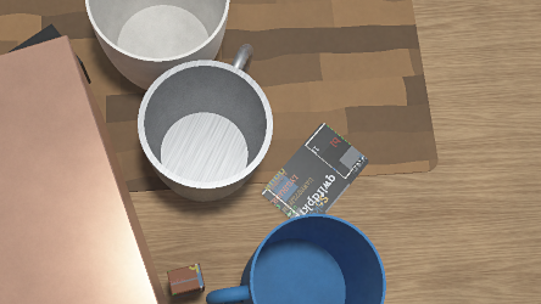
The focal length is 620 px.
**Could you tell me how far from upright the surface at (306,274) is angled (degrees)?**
90

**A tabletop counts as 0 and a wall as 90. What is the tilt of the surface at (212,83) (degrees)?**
86

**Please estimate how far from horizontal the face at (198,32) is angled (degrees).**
1

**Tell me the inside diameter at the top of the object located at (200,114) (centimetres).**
8.9

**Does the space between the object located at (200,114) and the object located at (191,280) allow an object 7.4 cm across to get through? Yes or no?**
No

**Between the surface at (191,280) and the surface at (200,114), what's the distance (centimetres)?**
16.1

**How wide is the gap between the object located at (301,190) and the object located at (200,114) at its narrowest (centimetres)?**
1.7

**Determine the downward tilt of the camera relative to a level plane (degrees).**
73

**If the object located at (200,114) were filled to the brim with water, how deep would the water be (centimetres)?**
8.4

